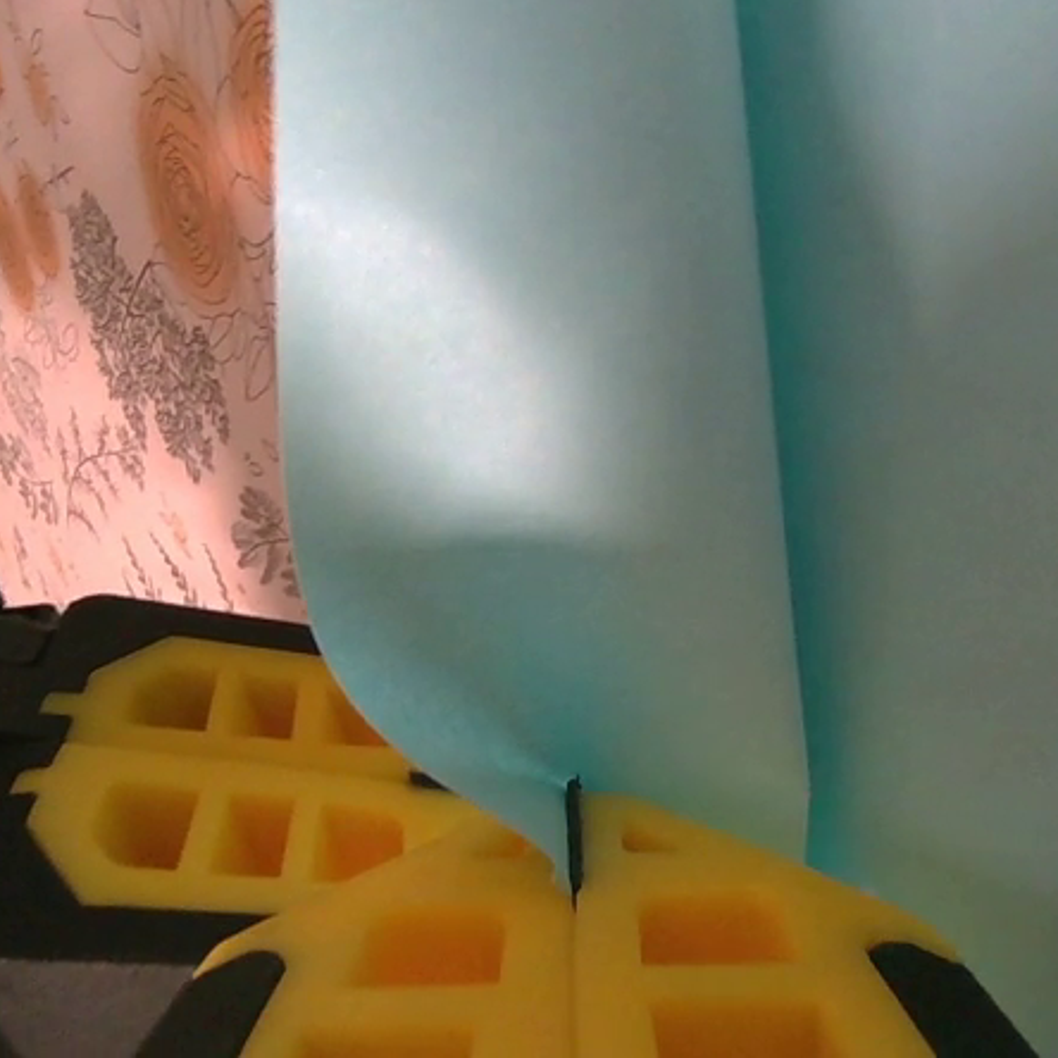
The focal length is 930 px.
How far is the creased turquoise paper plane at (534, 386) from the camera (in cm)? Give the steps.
True size ≈ 3.7 cm
Endpoints: (282, 411), (766, 364)
Apparent size = √((766 − 282)² + (411 − 364)²) = 486 px
Distance from the camera = focal length × true size ÷ apparent size = 930 × 3.7 ÷ 486 = 7.1 cm
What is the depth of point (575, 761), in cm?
8.2
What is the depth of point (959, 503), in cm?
7.0
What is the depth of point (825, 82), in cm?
6.8
